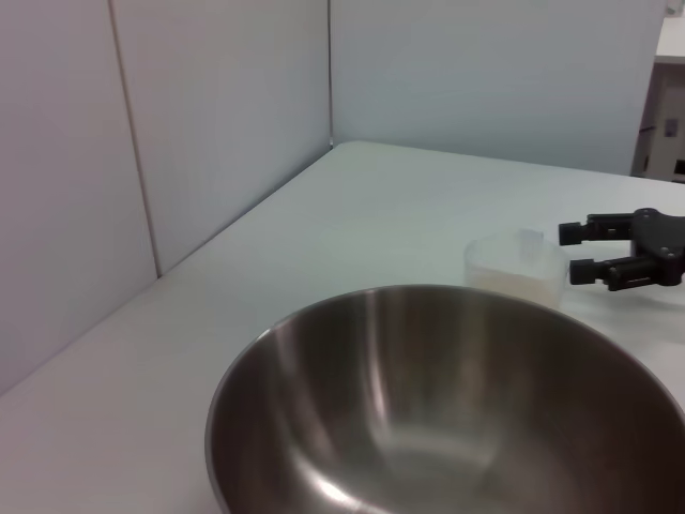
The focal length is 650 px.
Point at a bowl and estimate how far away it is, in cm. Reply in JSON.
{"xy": [402, 398], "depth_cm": 41.5}
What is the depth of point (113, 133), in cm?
49.9
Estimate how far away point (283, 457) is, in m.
0.365
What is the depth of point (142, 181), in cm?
54.0
